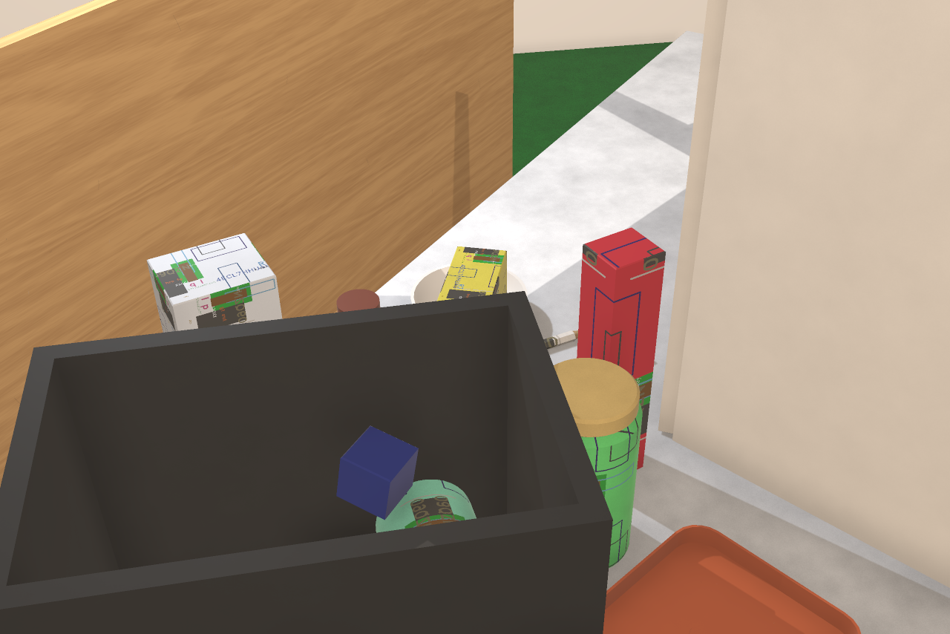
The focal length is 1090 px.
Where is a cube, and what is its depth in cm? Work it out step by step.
Position in the image: (376, 472)
Edges: (359, 506), (394, 436)
Span in the image = sqrt((394 - 359)^2 + (506 - 436)^2) = 78 px
Actual span: about 4.8 cm
Distance = focal length * actual span / span in the image = 1090 * 4.8 / 78 = 67.1 cm
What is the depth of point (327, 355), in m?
0.68
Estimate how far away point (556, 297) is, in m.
1.07
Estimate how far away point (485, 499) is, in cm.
77.5
